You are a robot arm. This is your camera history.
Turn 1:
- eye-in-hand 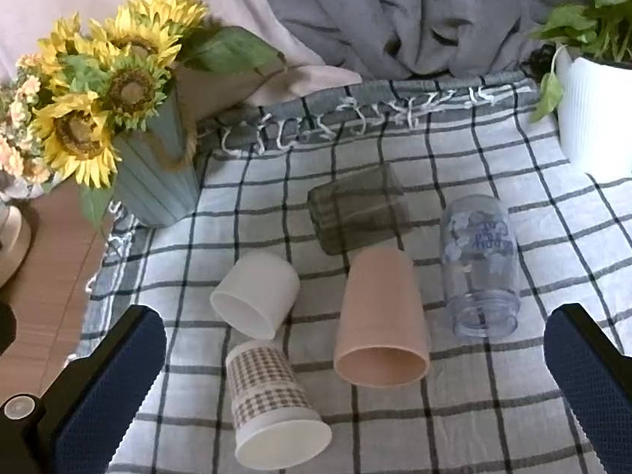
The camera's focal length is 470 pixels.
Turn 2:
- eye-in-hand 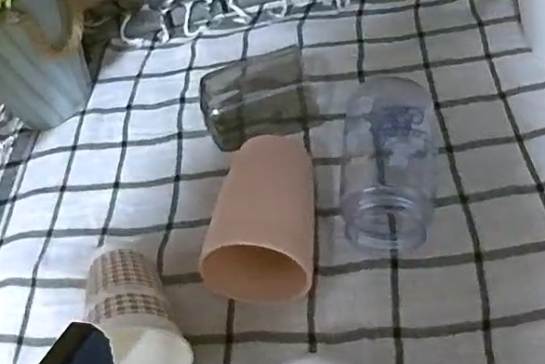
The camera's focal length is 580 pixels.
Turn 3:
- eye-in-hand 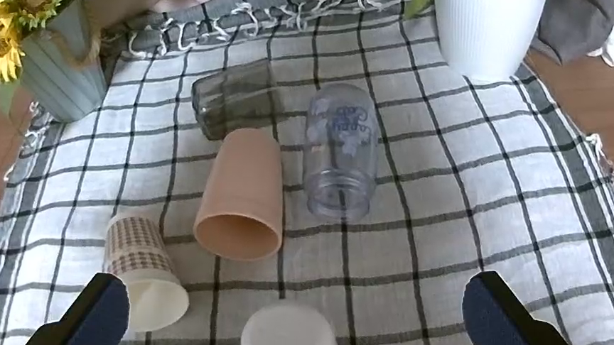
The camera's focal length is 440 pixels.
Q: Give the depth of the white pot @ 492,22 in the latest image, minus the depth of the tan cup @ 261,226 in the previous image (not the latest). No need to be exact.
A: 3 inches
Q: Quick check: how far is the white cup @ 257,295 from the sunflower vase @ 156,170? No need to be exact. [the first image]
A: 8 inches
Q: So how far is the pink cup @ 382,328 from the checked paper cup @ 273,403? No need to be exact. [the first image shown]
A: 4 inches
